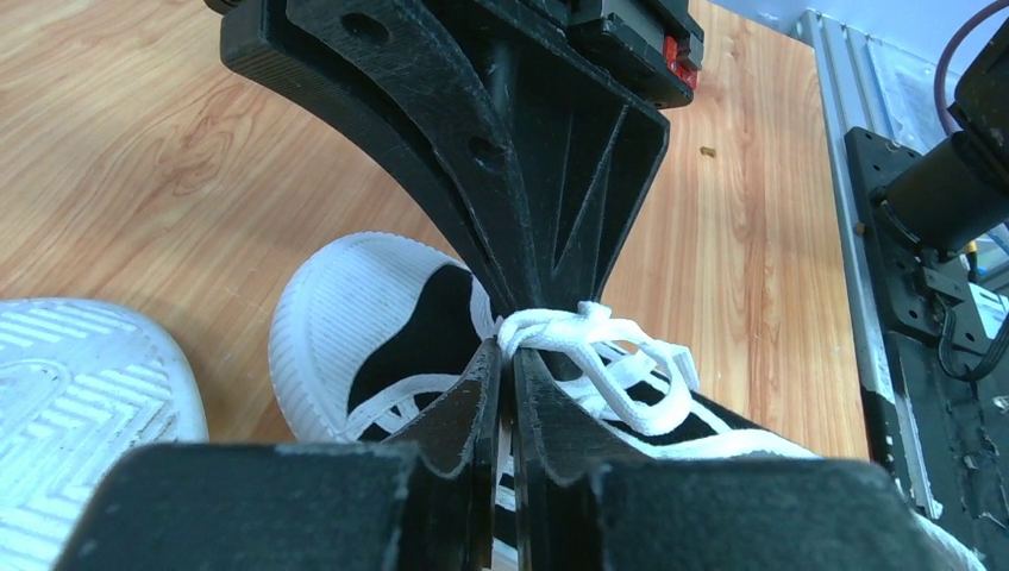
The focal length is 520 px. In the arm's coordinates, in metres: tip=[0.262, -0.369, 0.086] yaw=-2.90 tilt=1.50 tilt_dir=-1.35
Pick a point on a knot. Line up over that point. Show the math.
Knot: at (550, 328)
Where the gripper would land: (509, 350)
Gap right in the picture ≈ 0.006 m
Gap up in the picture ≈ -0.004 m
Picture right, in the arm's axes = (cos(yaw), sin(yaw)) = (cos(-2.90), sin(-2.90)) = (-0.971, -0.239)
Picture up, in the arm's axes = (-sin(yaw), cos(yaw)) = (0.239, -0.971)
Move = gap right * picture right + gap up * picture up = 0.006 * (-0.971, -0.239) + (-0.004) * (0.239, -0.971) = (-0.007, 0.002) m
Goal = tip + move = (0.262, -0.369) + (-0.007, 0.002) = (0.255, -0.367) m
Length of the move = sqrt((-0.007)^2 + 0.002^2) = 0.007 m
Lined up before the move (within 0.02 m)? 0.007 < 0.02, so yes
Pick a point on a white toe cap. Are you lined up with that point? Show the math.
White toe cap: at (338, 321)
Where the gripper would land: (509, 350)
Gap right in the picture ≈ -0.053 m
Gap up in the picture ≈ 0.021 m
Picture right, in the arm's axes = (cos(yaw), sin(yaw)) = (cos(-2.90), sin(-2.90)) = (-0.971, -0.239)
Picture up, in the arm's axes = (-sin(yaw), cos(yaw)) = (0.239, -0.971)
Move = gap right * picture right + gap up * picture up = -0.053 * (-0.971, -0.239) + 0.021 * (0.239, -0.971) = (0.056, -0.008) m
Goal = tip + move = (0.262, -0.369) + (0.056, -0.008) = (0.318, -0.377) m
Length of the move = sqrt(0.056^2 + (-0.008)^2) = 0.057 m
Lined up (within 0.02 m)? 0.057 >= 0.02, so no
